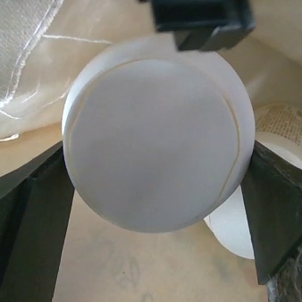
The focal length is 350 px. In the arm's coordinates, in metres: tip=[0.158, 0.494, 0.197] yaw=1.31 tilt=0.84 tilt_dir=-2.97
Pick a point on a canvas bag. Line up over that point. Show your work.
Canvas bag: pixel (5, 16)
Spot straight below the gripper: (158, 144)
Gap right in the picture ≈ -0.031 m
Gap up in the picture ≈ 0.050 m
Picture right, in the arm's axes = (cos(yaw), sin(yaw)) = (cos(1.31), sin(1.31)) = (0.258, 0.966)
Picture up, in the arm's axes = (-sin(yaw), cos(yaw)) = (-0.966, 0.258)
Move = gap right × picture right + gap up × picture up = -0.031 × (0.258, 0.966) + 0.050 × (-0.966, 0.258) = (-0.056, -0.017) m
Goal = tip + move = (0.158, 0.494) + (-0.056, -0.017) = (0.102, 0.477) m
Length of the move = √((-0.056)² + (-0.017)²) = 0.059 m
Lined up before the move (within 0.02 m)? 0.059 ≥ 0.02, so no
